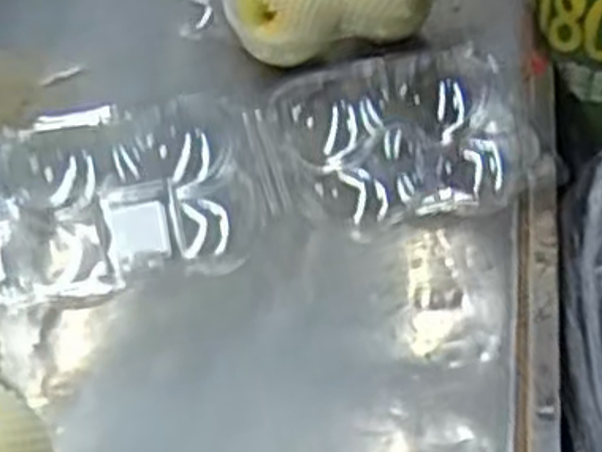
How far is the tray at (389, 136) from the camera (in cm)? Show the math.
Edges: (270, 152), (523, 93)
Physical size: about 20.8 cm
Size in the image = sqrt((523 - 270)^2 + (152 - 93)^2) = 260 px
Focal length: about 1060 px
Distance from the camera = focal length * physical size / size in the image = 1060 * 20.8 / 260 = 84.8 cm
